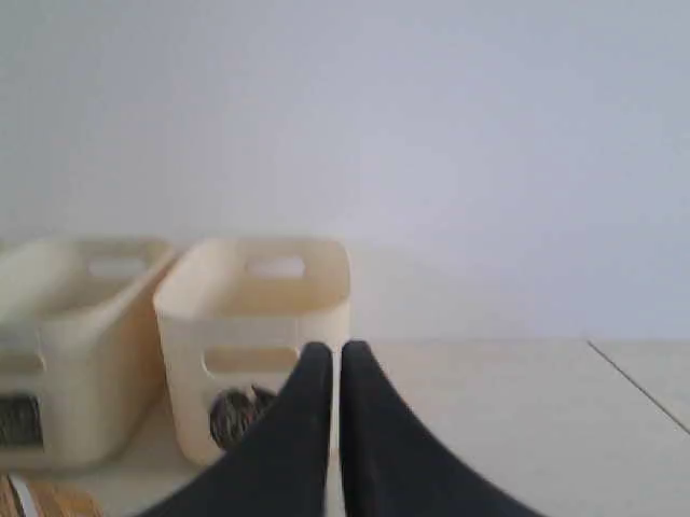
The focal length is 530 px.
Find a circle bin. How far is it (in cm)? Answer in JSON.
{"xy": [240, 302], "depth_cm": 67.2}
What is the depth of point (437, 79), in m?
0.611
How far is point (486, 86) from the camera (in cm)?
61.4
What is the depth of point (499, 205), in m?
0.655
